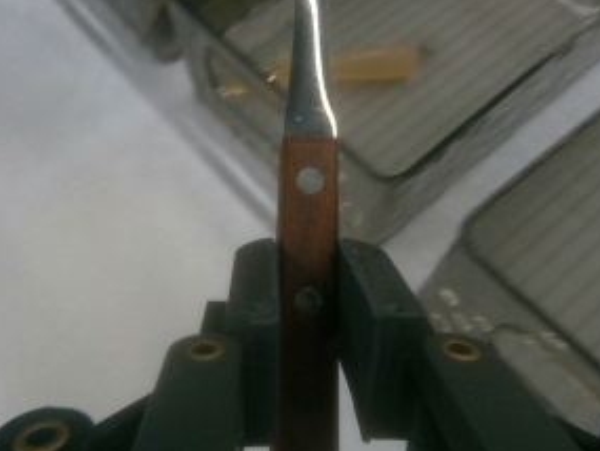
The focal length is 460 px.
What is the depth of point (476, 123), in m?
0.176
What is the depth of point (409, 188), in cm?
18.1
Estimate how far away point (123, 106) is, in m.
0.282
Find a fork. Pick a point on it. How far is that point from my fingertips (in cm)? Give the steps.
Where the fingertips would meet: pixel (303, 271), depth ≈ 11.2 cm
Fork: pixel (308, 203), depth ≈ 8.6 cm
Forward = object depth - fingertip depth = 8.6 - 11.2 = -2.6 cm
Right of the fingertips ≈ -0.1 cm
Down from the fingertips ≈ -1.4 cm
Straight-line distance = √(forward² + right² + down²) = √((-2.6)² + (-0.1)² + (-1.4)²) = 3.0 cm
